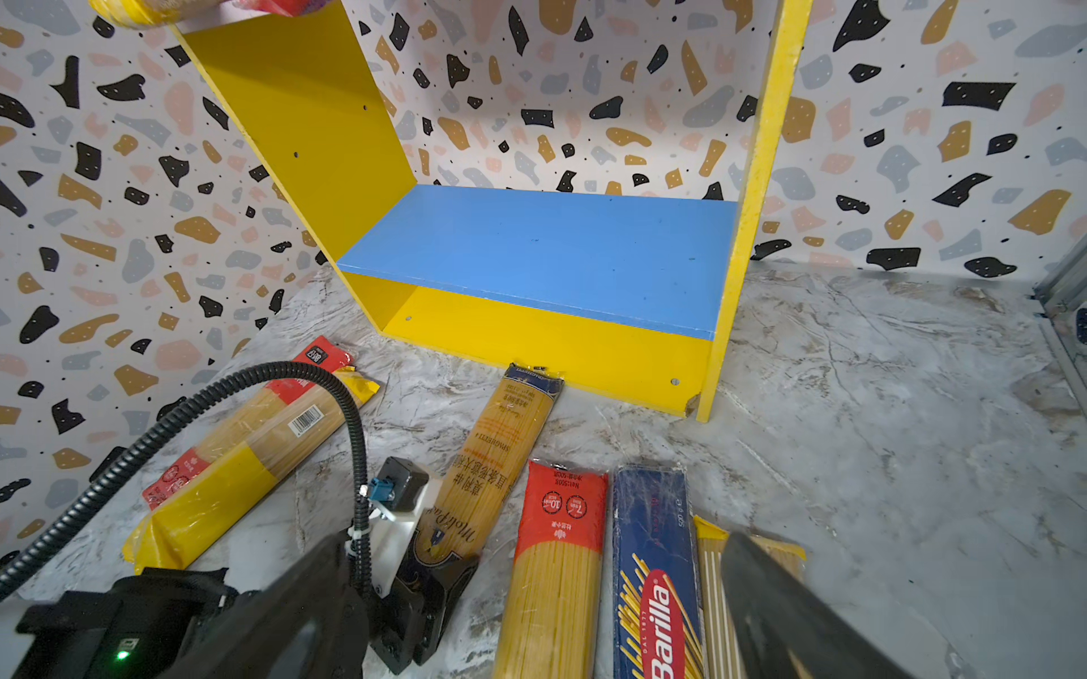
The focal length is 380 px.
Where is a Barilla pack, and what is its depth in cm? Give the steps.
Location: (654, 578)
Edges: (613, 573), (697, 572)
Size in the image = sqrt((697 - 613)^2 + (573 - 572)^2) = 84 px
True size ≈ 6.9 cm
Distance from the camera = focal length * true size / size in the image = 380 * 6.9 / 84 = 31.2 cm
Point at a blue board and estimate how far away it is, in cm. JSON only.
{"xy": [624, 260], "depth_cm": 41.9}
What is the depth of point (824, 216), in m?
0.527
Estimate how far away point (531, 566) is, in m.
0.348
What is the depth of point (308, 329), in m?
0.686
